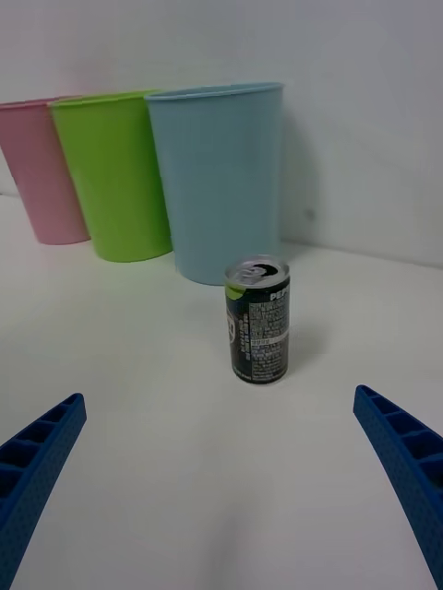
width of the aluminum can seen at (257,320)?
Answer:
My estimate is 5.0 cm.
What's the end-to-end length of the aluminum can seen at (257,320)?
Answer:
It measures roughly 11.0 cm.
